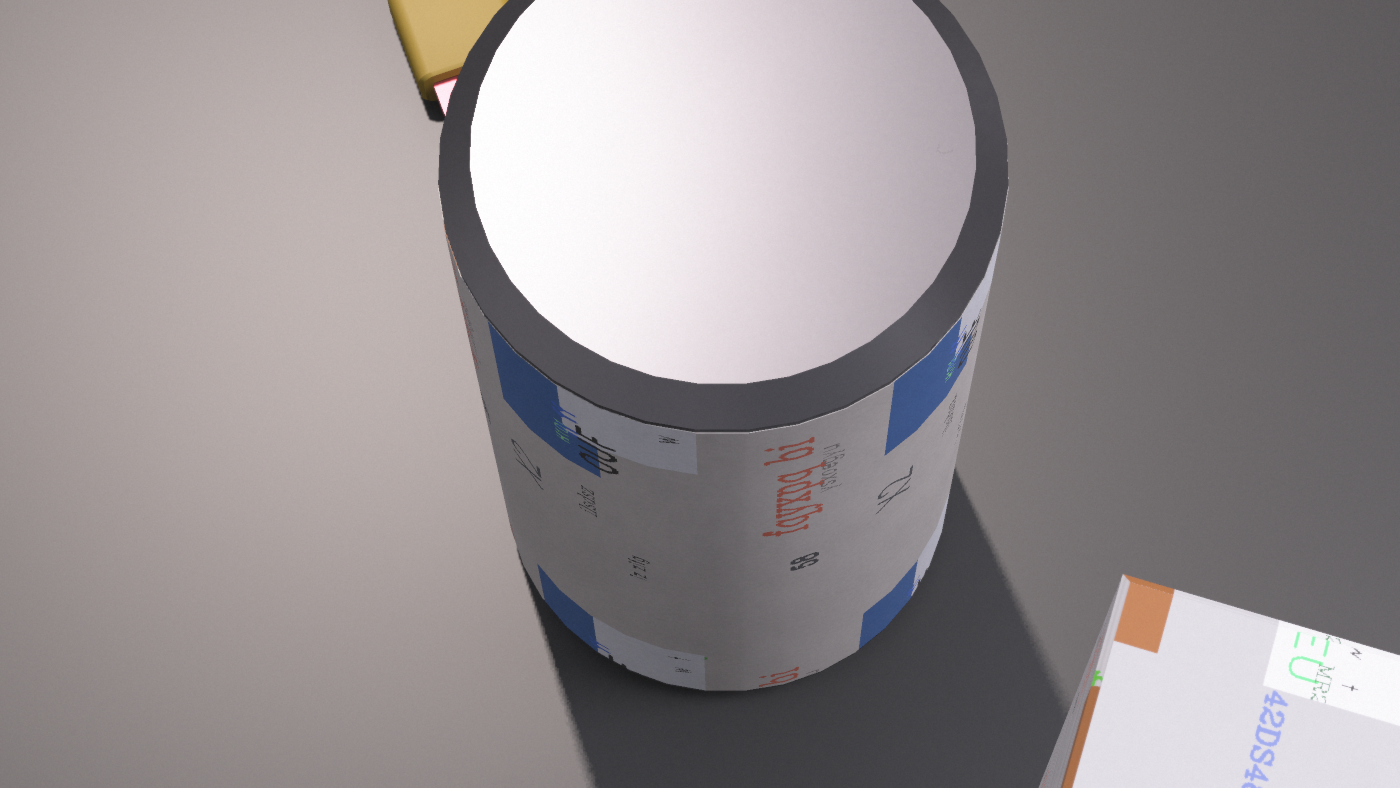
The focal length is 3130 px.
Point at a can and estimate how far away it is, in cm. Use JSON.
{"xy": [724, 312], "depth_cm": 35.1}
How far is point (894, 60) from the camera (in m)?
0.361
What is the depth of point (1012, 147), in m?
0.491
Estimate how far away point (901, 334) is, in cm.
35.1
